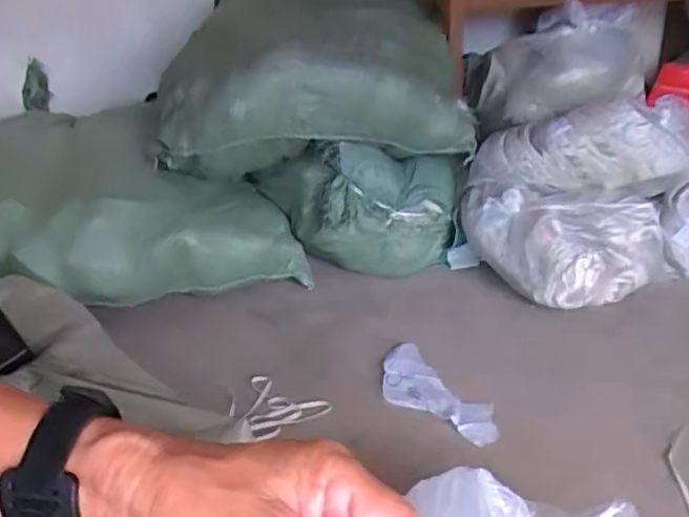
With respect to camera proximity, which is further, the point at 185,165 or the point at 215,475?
the point at 185,165

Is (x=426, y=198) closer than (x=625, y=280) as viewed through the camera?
No

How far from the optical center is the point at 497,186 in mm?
1630

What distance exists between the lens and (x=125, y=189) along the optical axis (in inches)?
61.17

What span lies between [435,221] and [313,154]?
0.348 metres

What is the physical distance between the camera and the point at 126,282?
58.31 inches

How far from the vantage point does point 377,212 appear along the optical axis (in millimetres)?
1646

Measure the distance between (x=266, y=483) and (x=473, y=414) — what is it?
96.3 centimetres

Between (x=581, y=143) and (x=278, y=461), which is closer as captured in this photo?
(x=278, y=461)

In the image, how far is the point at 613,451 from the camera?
42.89 inches

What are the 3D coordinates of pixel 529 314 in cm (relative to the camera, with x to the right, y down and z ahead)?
(44.1, 13.4, 157.5)

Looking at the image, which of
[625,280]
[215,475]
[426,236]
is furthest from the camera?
[426,236]

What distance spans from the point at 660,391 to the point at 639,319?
372mm

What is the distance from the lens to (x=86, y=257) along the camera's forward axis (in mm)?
1465

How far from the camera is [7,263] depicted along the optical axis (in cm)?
140.2

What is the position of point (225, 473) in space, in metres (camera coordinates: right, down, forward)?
(-0.045, 0.081, 0.248)

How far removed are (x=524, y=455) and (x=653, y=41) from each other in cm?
189.8

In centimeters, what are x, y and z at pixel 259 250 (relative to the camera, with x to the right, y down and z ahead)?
(-19.2, -1.8, 150.4)

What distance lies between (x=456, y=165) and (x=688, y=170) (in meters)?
0.576

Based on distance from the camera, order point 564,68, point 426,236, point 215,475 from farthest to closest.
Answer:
point 564,68 > point 426,236 > point 215,475

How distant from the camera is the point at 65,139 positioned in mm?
1845

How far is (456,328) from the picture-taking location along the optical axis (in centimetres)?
171.7

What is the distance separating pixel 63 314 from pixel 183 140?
58.1 cm
